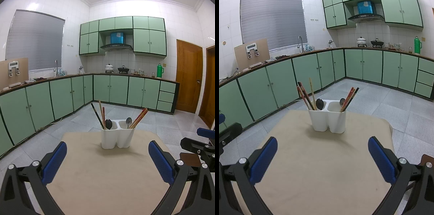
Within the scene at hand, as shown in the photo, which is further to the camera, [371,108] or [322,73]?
[322,73]

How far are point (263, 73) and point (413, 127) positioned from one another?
2.092 m

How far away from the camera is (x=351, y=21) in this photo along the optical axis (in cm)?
205.0

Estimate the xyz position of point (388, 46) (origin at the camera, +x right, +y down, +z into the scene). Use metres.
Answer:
(1.252, -1.206, 1.701)

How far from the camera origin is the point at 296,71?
5.482ft

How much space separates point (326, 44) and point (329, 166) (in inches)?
115.16

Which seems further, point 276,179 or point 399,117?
point 399,117

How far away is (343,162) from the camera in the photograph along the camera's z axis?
0.345 metres

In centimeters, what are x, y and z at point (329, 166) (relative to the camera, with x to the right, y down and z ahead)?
(1.1, 20.0, 33.8)

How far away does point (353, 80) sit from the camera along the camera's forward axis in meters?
2.538

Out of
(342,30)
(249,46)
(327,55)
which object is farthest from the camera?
(342,30)

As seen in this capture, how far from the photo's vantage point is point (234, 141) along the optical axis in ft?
3.623

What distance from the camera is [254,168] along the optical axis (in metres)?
0.060

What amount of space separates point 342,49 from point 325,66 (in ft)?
2.371

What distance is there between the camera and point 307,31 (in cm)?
207.5

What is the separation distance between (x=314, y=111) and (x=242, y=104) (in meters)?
1.349

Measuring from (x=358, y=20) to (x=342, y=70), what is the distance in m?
1.364

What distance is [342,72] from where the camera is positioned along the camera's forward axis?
2.555 meters

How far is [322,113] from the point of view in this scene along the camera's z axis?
0.415m

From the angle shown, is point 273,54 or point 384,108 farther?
point 273,54

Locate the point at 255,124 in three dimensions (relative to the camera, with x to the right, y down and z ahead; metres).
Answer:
(-1.079, 0.260, 1.421)

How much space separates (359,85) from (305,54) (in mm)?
1279

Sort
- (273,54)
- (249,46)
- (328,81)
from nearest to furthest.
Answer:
(249,46)
(273,54)
(328,81)
